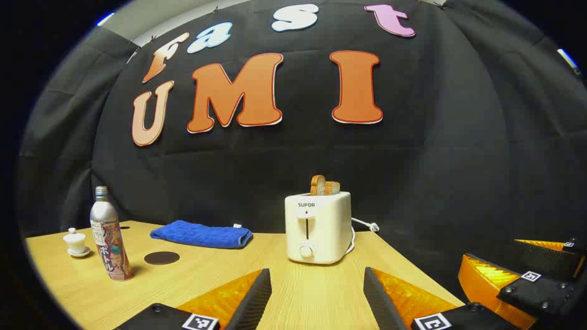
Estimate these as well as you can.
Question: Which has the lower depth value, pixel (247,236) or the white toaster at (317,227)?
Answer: The white toaster at (317,227) sits closer.

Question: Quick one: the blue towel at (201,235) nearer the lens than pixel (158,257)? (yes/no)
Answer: no

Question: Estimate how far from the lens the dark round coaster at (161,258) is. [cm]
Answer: It's about 36.8 centimetres away.

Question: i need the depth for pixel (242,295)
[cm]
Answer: 9.3 centimetres.

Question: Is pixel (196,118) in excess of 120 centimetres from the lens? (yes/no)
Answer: no

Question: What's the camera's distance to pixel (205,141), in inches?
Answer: Its depth is about 26.3 inches.

